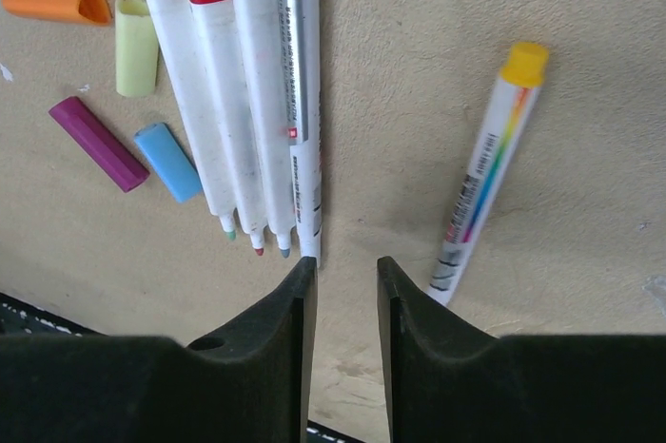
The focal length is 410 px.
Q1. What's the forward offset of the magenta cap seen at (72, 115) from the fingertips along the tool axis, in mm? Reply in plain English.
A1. The axial distance from the jaws to the magenta cap seen at (72, 115) is 47 mm.

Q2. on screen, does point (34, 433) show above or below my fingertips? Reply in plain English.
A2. In the image, point (34, 433) is below the fingertips.

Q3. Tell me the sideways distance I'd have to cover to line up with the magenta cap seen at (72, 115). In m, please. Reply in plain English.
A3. To be in line with the magenta cap seen at (72, 115), the fingertips should slide 0.104 m left.

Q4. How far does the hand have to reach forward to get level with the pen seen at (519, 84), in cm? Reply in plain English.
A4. Along the tool axis, the pen seen at (519, 84) sits beyond the tool tip by 1.1 cm.

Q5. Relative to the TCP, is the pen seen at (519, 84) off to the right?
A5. Yes

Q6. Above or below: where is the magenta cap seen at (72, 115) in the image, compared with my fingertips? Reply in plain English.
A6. The magenta cap seen at (72, 115) appears above the fingertips in the image.

